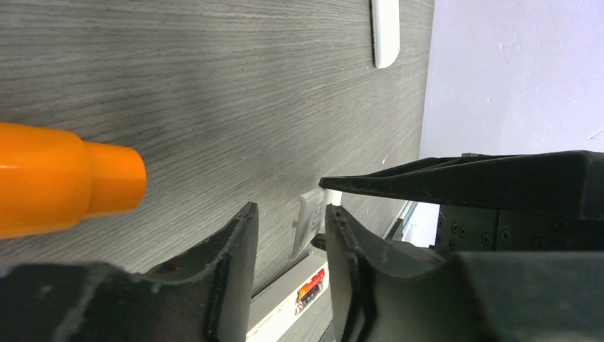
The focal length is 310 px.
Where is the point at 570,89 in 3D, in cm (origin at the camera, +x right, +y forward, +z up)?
(50.5, 57.2, 15.4)

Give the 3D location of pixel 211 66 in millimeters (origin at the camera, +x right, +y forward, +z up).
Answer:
(-47, 159, 54)

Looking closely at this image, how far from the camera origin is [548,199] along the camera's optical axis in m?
0.11

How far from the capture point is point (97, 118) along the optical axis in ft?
0.38

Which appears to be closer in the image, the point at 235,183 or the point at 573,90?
the point at 235,183

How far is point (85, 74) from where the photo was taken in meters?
0.11

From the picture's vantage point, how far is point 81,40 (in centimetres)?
10.8

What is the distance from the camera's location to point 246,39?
17.7cm

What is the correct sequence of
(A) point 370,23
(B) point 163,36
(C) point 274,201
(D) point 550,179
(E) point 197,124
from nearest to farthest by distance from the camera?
(D) point 550,179 < (B) point 163,36 < (E) point 197,124 < (C) point 274,201 < (A) point 370,23

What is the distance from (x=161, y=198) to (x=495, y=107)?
0.70 m

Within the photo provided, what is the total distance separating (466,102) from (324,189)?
24.38 inches

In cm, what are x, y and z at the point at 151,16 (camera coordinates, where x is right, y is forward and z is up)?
(-6.3, 12.7, 6.5)

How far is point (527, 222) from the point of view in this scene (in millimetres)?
130

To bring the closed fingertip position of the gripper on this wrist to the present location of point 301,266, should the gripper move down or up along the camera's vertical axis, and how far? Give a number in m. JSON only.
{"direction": "down", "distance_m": 0.065}

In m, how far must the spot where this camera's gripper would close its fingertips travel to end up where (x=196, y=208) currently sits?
0.06

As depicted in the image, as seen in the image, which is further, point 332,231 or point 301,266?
point 301,266

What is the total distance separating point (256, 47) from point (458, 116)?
2.048 ft

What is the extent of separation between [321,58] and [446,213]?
0.512 ft

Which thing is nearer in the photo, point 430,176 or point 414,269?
point 414,269

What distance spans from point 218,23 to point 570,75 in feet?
2.25

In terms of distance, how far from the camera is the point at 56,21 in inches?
3.97

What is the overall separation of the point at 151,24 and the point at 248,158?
0.300ft

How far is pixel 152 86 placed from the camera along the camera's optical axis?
0.437ft

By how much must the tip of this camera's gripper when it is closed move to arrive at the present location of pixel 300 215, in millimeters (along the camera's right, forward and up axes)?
(3, 3, -3)

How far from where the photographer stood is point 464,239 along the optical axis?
6.68 inches

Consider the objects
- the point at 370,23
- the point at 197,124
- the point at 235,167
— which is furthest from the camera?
the point at 370,23

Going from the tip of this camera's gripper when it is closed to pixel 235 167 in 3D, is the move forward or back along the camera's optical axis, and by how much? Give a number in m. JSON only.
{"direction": "forward", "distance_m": 0.037}
